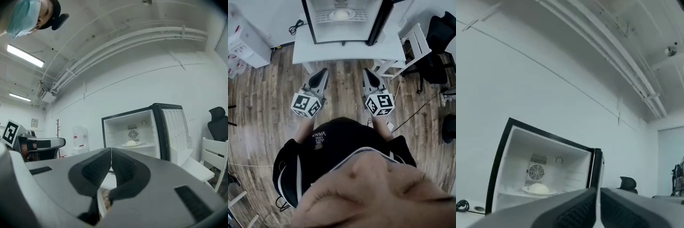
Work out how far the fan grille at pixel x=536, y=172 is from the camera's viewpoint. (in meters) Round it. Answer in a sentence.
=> The fan grille at pixel x=536, y=172 is at a depth of 0.6 m.
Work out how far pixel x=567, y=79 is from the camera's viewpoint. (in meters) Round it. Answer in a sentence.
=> Pixel x=567, y=79 is at a depth of 1.5 m.
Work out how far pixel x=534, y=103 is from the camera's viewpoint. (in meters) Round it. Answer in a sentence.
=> Pixel x=534, y=103 is at a depth of 1.2 m.
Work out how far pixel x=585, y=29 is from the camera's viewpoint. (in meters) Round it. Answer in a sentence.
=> Pixel x=585, y=29 is at a depth of 1.3 m.
